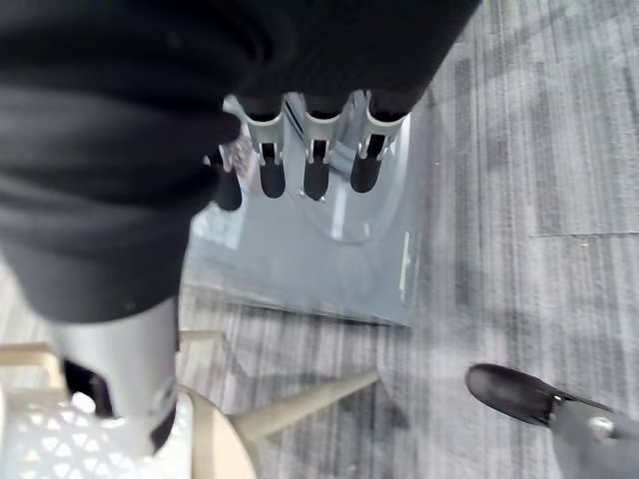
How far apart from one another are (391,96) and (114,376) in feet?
0.325

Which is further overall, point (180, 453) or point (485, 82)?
point (485, 82)

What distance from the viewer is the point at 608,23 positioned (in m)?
0.524

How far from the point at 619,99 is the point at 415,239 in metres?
0.384

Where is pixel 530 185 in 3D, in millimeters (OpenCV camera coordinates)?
(365, -121, 526)

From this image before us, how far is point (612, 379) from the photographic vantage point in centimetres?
42.1

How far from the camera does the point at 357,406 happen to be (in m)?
0.573

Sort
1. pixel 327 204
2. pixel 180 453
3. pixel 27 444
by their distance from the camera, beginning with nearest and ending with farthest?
pixel 27 444 < pixel 180 453 < pixel 327 204

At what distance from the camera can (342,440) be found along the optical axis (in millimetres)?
572

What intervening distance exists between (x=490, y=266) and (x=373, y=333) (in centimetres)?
23.3

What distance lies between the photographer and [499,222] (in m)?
0.535

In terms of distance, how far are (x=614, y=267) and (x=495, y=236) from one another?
159mm

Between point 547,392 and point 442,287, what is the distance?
203mm

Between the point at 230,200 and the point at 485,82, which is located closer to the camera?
the point at 230,200

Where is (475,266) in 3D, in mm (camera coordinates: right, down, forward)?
(279, 16, 536)

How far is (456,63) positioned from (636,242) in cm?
45.7

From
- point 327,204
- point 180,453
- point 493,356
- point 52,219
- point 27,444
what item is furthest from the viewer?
point 493,356

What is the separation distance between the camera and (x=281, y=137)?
0.439 ft

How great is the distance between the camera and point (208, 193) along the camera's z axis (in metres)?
0.066

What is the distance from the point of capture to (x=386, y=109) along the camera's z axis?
106 mm

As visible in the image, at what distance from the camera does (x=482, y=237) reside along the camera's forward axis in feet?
1.777

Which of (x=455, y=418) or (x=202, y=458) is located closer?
(x=202, y=458)

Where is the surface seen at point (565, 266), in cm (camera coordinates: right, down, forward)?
(38.6, 1.5, 47.9)
